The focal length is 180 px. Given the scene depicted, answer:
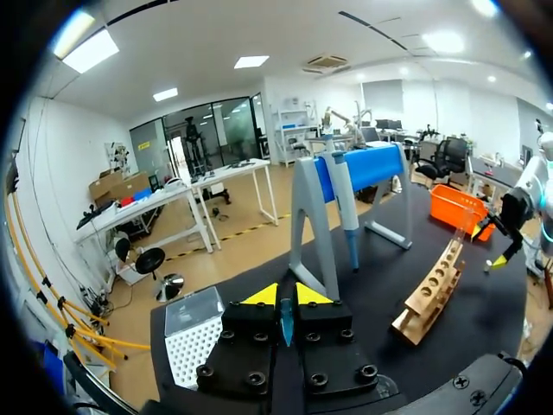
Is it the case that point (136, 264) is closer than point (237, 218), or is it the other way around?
point (136, 264)

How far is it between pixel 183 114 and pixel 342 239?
581.6 cm

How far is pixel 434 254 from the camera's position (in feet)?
1.230

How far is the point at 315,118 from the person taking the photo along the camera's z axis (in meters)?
4.642

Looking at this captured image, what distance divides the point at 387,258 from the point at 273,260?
30.1cm

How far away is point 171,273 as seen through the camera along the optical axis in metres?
1.571

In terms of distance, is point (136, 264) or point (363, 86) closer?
point (136, 264)

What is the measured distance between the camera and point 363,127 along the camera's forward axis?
2022mm

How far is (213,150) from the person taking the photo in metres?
5.109

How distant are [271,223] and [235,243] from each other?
1.677ft

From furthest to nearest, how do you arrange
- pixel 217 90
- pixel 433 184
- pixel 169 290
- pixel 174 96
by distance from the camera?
pixel 217 90 → pixel 174 96 → pixel 433 184 → pixel 169 290

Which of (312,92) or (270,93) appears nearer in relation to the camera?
(270,93)

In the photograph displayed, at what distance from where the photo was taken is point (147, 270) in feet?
3.618

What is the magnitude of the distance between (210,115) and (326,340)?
600.1 centimetres

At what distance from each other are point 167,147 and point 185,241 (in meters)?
3.985

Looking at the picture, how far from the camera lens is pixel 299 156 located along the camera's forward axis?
4618 millimetres

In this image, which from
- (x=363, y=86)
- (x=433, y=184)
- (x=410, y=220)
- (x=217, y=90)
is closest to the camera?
(x=410, y=220)

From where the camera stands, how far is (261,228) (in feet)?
7.001

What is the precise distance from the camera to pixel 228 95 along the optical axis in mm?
4540

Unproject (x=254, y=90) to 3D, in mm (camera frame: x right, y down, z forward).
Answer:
(-921, -3731, 4443)

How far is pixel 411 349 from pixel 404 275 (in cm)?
19.0

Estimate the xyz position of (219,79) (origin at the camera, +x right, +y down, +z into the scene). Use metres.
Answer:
(-1.602, -3.308, 3.284)

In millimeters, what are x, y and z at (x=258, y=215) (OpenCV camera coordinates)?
(-357, -11, 2432)
